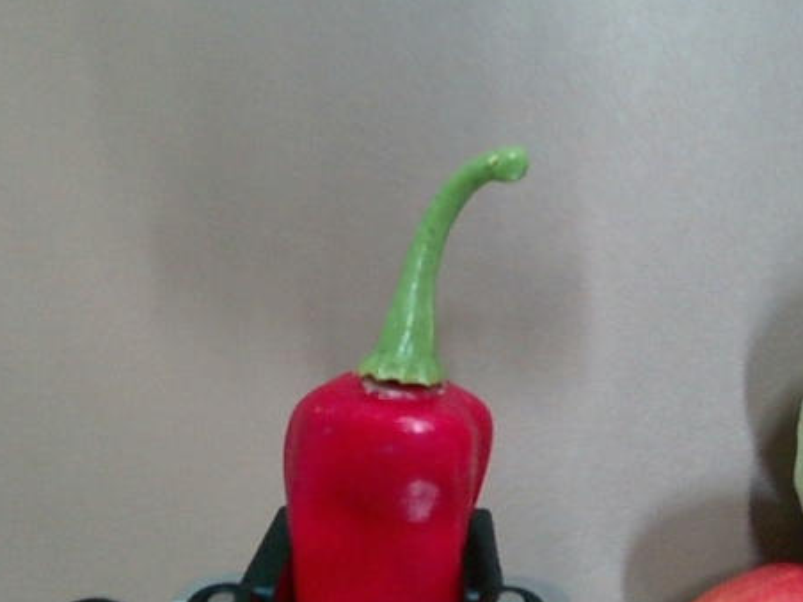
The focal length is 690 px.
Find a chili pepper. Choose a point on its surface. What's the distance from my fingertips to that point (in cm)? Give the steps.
Where the fingertips would meet: at (383, 575), depth ≈ 16.4 cm
Chili pepper: at (388, 448), depth ≈ 12.0 cm
Ahead = object depth - fingertip depth = 12.0 - 16.4 = -4.4 cm
Right of the fingertips ≈ 0.4 cm
Down from the fingertips ≈ -3.9 cm
Total distance = √(ahead² + right² + down²) = √((-4.4)² + 0.4² + (-3.9)²) = 5.9 cm
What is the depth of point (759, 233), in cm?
21.1
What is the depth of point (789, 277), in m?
0.210
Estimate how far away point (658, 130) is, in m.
0.213
